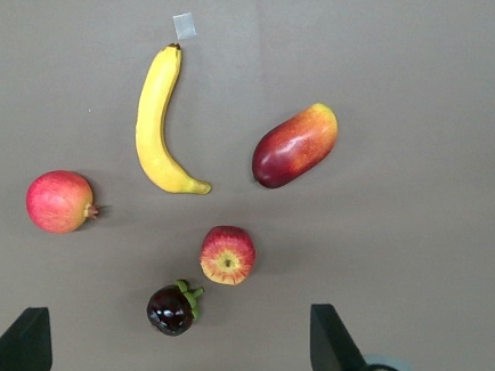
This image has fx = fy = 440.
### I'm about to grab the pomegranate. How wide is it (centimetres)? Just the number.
7.9

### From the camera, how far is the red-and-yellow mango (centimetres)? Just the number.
50.8

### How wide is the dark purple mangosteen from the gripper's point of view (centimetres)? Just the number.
6.3

